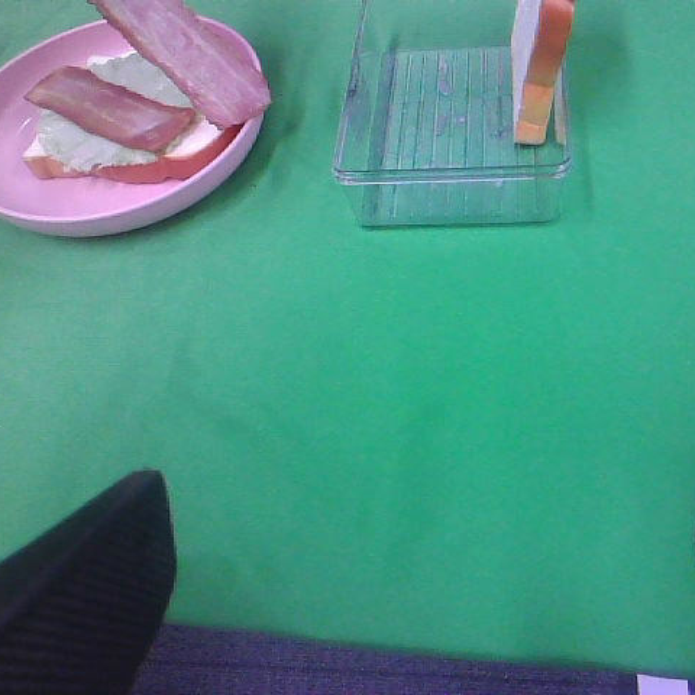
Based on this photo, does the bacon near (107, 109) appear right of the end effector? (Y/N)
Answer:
N
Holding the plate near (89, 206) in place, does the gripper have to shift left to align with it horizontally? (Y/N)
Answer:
Y
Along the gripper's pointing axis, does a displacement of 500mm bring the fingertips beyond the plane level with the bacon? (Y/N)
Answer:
Y
